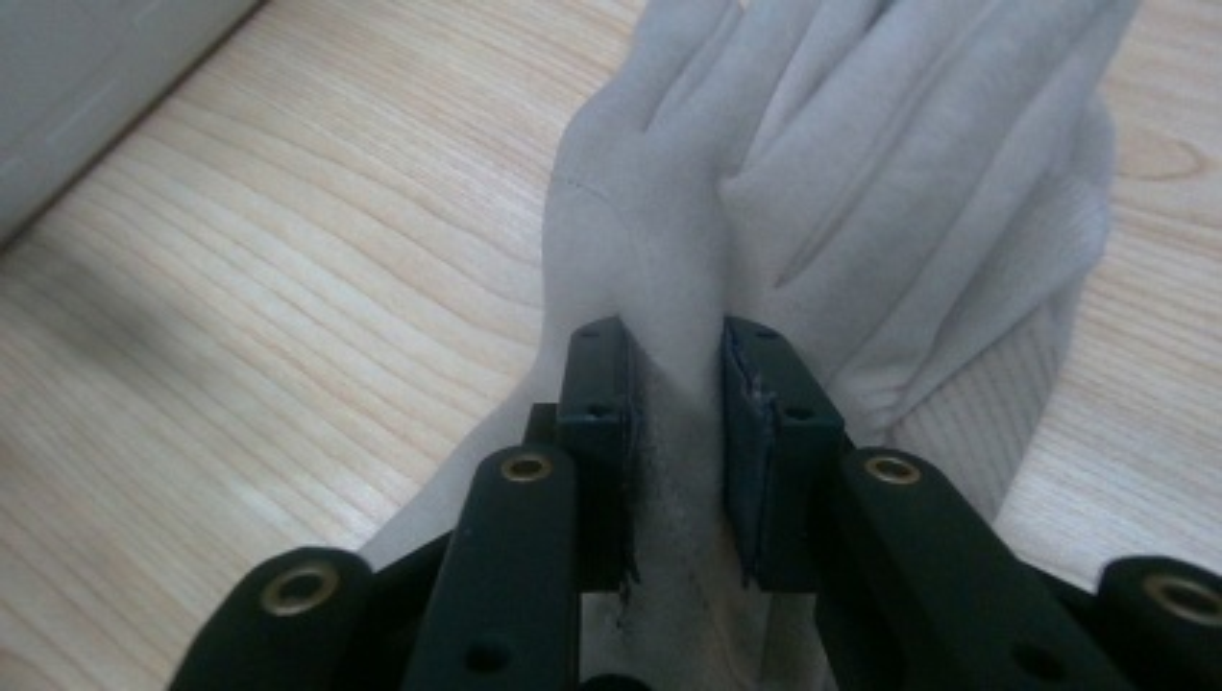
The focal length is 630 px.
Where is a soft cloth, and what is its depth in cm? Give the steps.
Position in the image: (834, 162)
Endpoints: (551, 190), (1034, 423)
Size in the image = √((1034 - 551)² + (423 - 190)²) = 536 px
Real size ≈ 10.1 cm
Distance from the camera = focal length × real size / size in the image = 630 × 10.1 / 536 = 11.9 cm
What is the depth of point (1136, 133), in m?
0.14
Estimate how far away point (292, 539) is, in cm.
12.8
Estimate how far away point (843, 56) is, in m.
0.15
